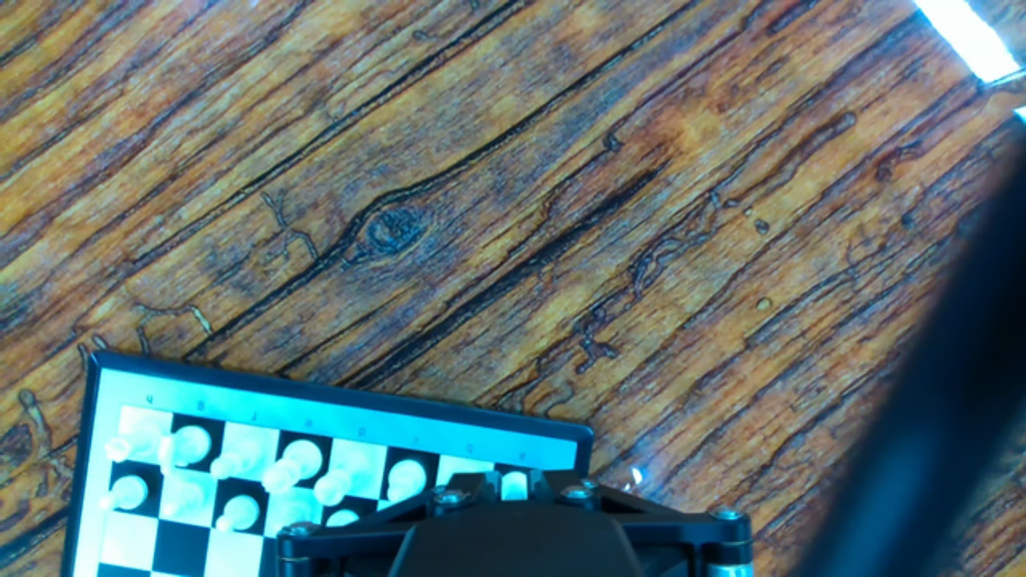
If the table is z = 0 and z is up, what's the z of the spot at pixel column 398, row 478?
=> 19 millimetres
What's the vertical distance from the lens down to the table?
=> 315 millimetres
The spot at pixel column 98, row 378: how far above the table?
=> 16 millimetres
